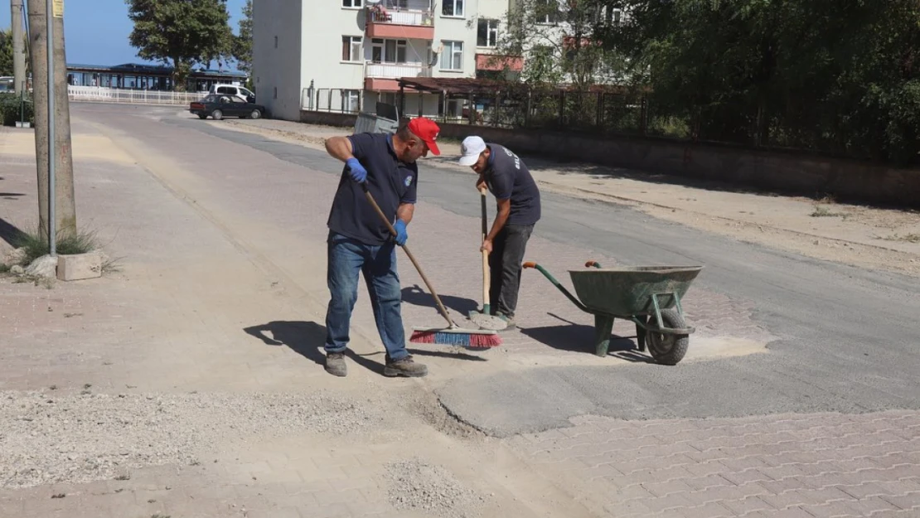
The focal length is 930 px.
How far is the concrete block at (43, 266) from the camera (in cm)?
860.2
